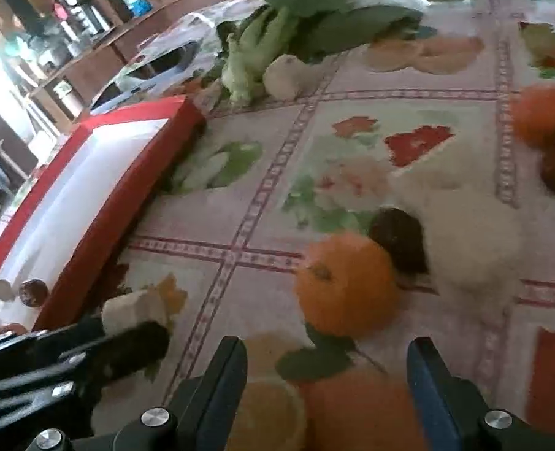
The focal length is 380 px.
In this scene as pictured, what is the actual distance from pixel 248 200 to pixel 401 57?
0.150m

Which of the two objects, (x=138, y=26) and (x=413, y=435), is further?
(x=138, y=26)

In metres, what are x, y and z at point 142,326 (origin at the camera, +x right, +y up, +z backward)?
(-0.060, -0.043, -0.154)

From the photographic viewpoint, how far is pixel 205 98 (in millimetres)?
325

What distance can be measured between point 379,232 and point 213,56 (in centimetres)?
35.1

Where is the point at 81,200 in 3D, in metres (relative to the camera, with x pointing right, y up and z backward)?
(-0.181, 0.025, -0.315)

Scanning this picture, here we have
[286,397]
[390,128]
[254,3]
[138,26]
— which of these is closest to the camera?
[286,397]

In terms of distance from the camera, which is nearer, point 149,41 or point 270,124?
point 270,124

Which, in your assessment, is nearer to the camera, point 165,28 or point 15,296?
point 15,296

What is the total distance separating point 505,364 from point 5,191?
441.6 centimetres

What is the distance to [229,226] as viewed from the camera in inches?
7.88

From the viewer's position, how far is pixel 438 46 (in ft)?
0.757

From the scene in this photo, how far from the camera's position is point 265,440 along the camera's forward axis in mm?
123

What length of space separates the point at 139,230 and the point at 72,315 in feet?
0.233

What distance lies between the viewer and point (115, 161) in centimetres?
32.9

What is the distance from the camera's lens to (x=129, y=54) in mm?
1357

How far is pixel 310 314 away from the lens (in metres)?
0.127

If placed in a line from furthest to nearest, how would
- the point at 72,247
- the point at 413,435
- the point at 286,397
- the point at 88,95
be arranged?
the point at 88,95 → the point at 72,247 → the point at 286,397 → the point at 413,435

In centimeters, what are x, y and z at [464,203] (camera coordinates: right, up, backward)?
(6.1, 0.8, -11.3)

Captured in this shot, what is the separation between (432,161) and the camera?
131 millimetres

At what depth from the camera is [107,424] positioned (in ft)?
0.515

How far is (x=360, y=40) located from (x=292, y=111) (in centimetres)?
9.5

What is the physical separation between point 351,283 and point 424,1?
1.025ft
